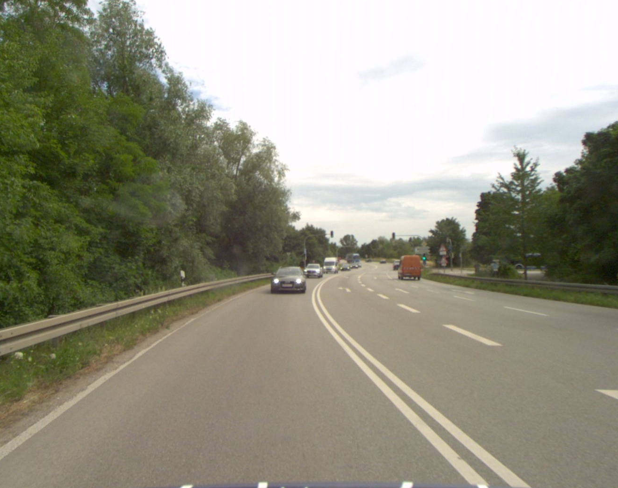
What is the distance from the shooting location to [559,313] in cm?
1567

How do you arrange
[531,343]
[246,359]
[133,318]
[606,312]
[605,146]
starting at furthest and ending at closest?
[605,146], [606,312], [133,318], [531,343], [246,359]

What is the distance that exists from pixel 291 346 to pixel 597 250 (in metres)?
28.7

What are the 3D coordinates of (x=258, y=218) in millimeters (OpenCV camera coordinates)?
(-4575, -2149, 36519)

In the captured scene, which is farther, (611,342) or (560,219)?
(560,219)

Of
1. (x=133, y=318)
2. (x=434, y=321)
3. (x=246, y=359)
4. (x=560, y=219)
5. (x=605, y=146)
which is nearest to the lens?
(x=246, y=359)

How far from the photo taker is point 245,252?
1539 inches

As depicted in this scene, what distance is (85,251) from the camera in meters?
11.1

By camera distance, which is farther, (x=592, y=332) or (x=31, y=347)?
(x=592, y=332)

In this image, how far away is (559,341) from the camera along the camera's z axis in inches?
387

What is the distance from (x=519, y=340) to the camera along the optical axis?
32.0 feet

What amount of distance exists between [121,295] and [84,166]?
3.97 m

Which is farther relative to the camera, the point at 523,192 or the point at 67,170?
the point at 523,192

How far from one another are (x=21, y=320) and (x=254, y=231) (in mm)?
31351

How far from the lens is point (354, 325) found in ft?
38.1

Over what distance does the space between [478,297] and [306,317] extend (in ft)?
44.8

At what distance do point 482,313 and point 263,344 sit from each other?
932 cm

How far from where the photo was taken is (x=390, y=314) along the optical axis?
47.6 ft

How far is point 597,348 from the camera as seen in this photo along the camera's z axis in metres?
9.01

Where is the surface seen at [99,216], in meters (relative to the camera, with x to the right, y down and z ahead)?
(-6.93, -0.92, 13.45)

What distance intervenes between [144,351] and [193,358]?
1320 millimetres

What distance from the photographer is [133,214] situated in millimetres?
12603

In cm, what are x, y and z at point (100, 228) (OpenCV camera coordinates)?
(-654, -50, 1269)
